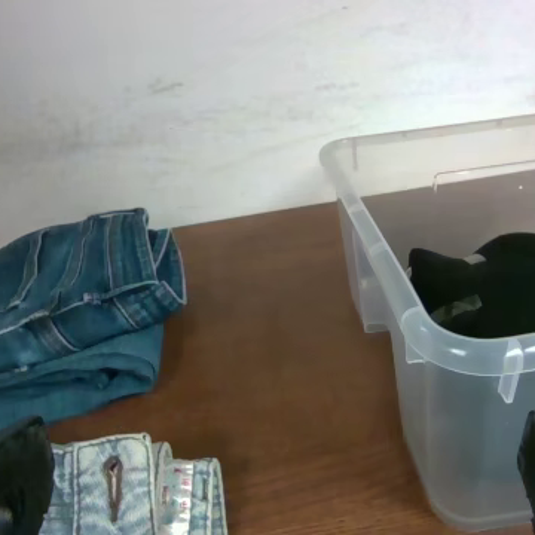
Operator: Pulling the blue garment located at x=39, y=347 toward the side edge of the photo it's farthest from: left or right?
1) right
2) left
Robot: 1
Operator: On a centred gripper, which side is a bumper pad against the blue garment located at x=39, y=347 least needed, right or left?
1) right
2) left
Robot: 1
